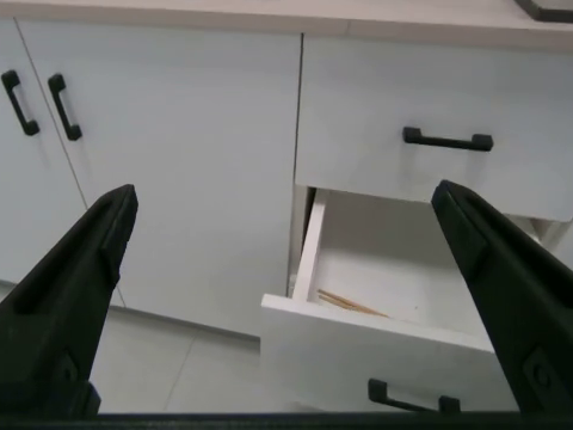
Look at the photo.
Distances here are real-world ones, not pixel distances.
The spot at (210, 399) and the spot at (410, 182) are 635 mm apart.
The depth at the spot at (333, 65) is 472 mm.
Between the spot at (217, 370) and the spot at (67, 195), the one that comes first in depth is the spot at (67, 195).
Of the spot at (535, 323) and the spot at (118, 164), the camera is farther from the spot at (118, 164).
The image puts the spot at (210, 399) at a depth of 848 mm.
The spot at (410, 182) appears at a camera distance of 555 mm.
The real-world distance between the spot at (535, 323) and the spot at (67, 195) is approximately 751 mm.
